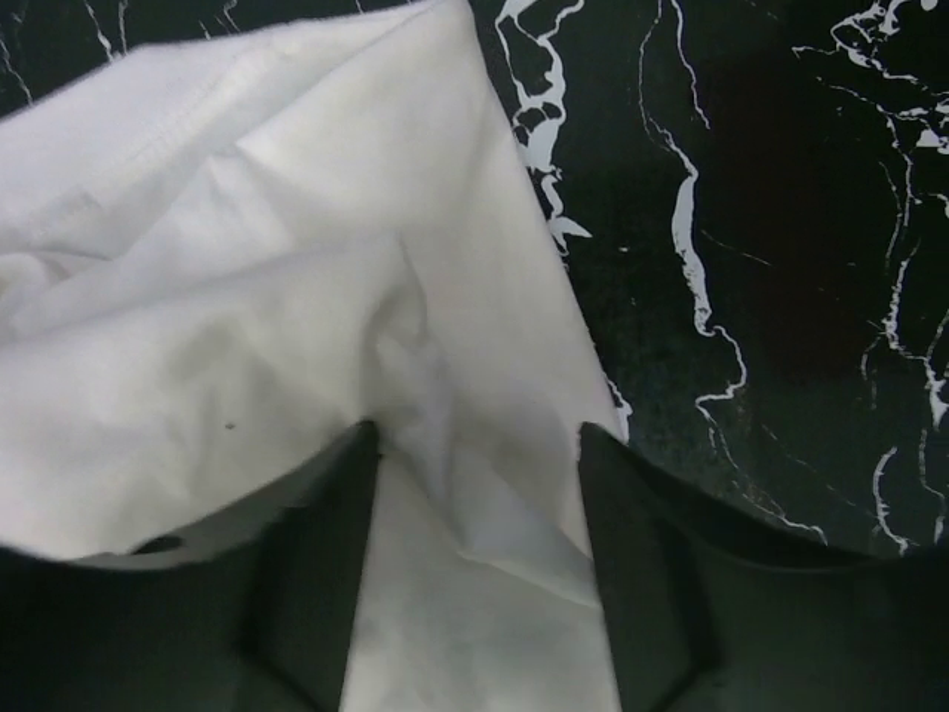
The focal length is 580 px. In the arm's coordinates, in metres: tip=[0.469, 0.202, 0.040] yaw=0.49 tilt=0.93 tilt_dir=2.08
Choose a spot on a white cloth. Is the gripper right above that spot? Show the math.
White cloth: pixel (275, 238)
Spot straight below the gripper: (474, 436)
Error right in the picture ≈ -0.051 m
Error up in the picture ≈ 0.051 m
Picture right, in the arm's axes = (cos(yaw), sin(yaw)) = (cos(0.49), sin(0.49)) = (0.882, 0.471)
Picture up, in the arm's axes = (-sin(yaw), cos(yaw)) = (-0.471, 0.882)
Move = error right * picture right + error up * picture up = -0.051 * (0.882, 0.471) + 0.051 * (-0.471, 0.882) = (-0.069, 0.021) m
Target = tip + move = (0.469, 0.202) + (-0.069, 0.021) = (0.400, 0.223) m
Length of the move = sqrt((-0.069)^2 + 0.021^2) = 0.072 m
Lined up (within 0.02 m)? 0.072 >= 0.02, so no
